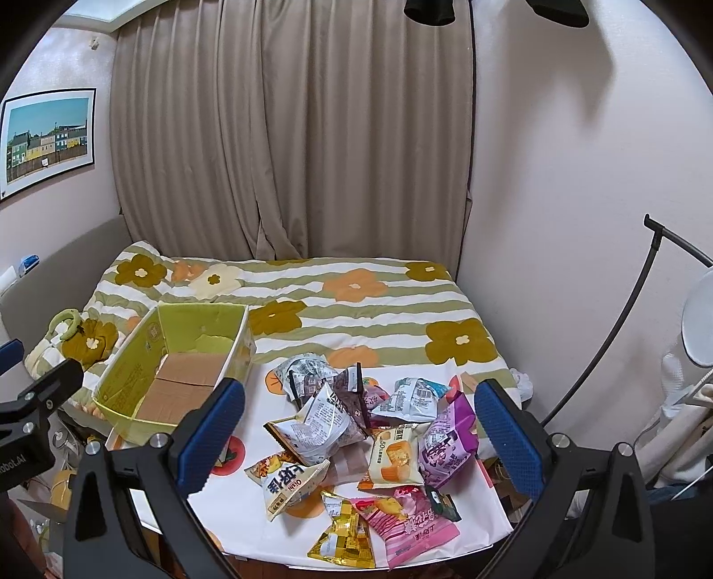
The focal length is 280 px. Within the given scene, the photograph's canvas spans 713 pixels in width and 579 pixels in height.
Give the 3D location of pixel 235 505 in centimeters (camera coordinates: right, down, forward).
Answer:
(-17.6, 29.0, 28.4)

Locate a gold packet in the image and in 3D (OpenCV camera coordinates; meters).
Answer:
[341,534], at (-0.020, 0.281, 0.245)

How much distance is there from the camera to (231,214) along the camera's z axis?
1.338 m

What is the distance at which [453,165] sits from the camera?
126.8cm

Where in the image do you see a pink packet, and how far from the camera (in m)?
(411, 530), 0.242 m

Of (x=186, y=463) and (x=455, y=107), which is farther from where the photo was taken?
(x=455, y=107)

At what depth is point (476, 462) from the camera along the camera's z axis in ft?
1.056

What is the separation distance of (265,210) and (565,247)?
1.336 meters

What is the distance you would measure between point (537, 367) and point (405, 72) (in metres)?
1.416

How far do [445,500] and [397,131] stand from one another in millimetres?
1448

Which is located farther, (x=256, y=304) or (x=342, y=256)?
(x=342, y=256)

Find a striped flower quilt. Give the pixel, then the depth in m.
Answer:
[356, 302], 1.071 m

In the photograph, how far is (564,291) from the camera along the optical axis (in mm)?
700

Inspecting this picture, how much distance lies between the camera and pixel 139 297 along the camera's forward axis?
3.011ft

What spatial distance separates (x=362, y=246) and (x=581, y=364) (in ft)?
4.002

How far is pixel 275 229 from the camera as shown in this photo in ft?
4.462

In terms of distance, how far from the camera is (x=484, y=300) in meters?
1.230

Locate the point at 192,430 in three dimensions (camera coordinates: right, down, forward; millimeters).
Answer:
(-57, 44, 75)

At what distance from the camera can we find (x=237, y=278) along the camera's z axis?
3.827 feet

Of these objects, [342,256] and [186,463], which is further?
[342,256]
